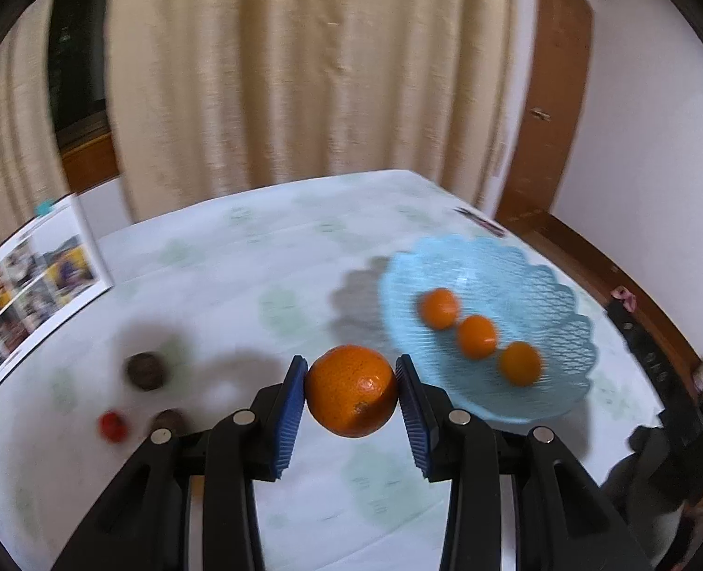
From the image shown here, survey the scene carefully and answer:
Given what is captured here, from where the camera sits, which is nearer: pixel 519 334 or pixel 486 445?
pixel 486 445

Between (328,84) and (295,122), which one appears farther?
(295,122)

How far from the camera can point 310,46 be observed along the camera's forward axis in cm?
48.9

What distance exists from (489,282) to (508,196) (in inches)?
58.50

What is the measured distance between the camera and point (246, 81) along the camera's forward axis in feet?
1.632

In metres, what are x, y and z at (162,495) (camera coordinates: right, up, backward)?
(-0.043, -0.047, -0.040)

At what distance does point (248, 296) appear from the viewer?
291mm

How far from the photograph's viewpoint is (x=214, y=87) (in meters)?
0.395

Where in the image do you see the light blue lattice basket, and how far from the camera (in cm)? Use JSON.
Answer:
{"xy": [541, 290], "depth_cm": 26.9}

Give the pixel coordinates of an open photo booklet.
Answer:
(38, 281)

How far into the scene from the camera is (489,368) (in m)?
0.234

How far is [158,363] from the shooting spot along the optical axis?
20.5 centimetres

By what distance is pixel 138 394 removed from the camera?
0.631ft

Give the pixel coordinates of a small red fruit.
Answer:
(113, 426)

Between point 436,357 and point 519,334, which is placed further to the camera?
point 519,334

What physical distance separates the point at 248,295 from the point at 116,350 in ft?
0.542

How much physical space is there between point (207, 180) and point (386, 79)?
21.48 inches

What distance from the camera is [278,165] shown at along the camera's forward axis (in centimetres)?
59.0

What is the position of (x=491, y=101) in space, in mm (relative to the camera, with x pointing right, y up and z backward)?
(474, 625, -739)

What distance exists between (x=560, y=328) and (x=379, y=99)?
739mm
